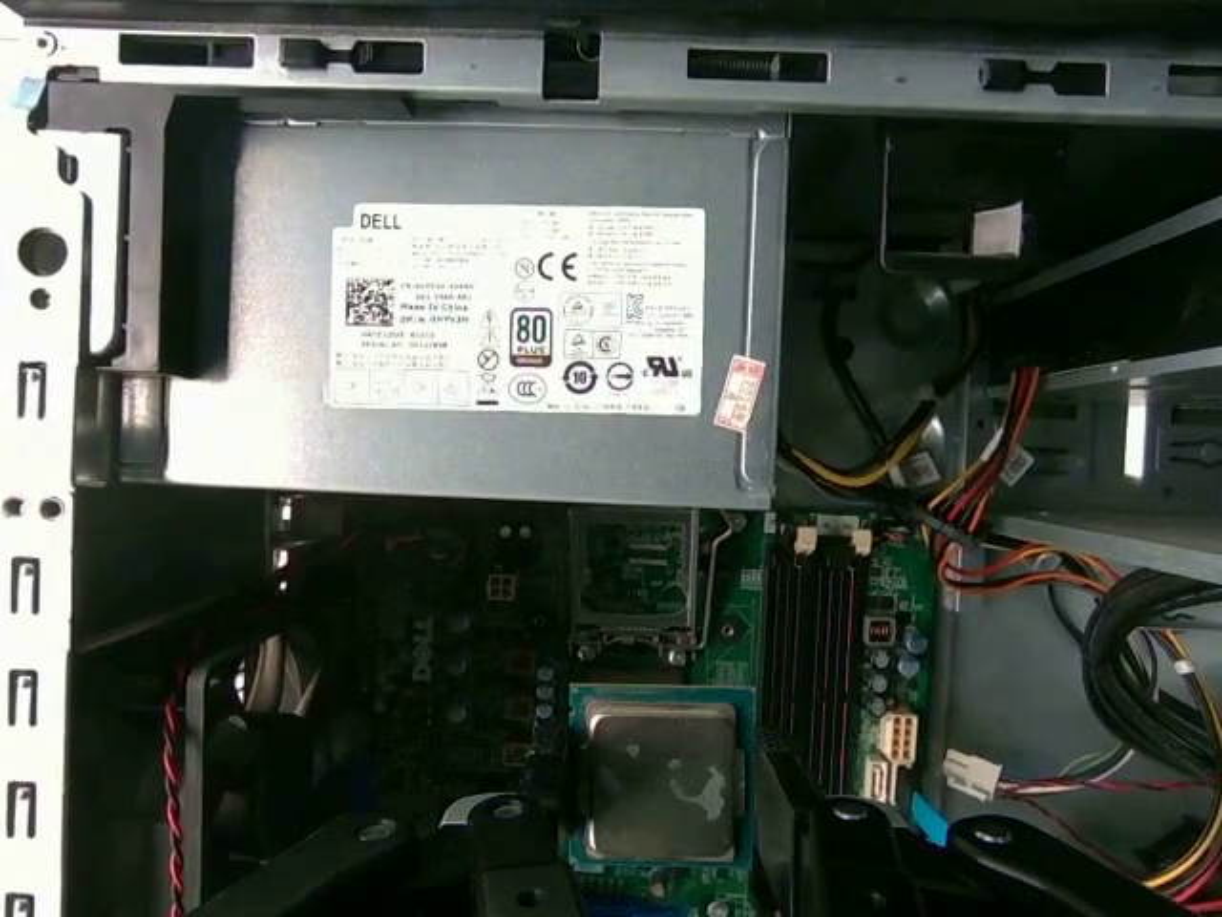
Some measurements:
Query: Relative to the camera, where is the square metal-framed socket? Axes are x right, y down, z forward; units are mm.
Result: (9, 40, 297)
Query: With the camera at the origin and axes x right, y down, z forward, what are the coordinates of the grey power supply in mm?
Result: (-27, -37, 156)
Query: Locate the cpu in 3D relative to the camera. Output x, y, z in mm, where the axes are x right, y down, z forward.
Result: (10, 63, 152)
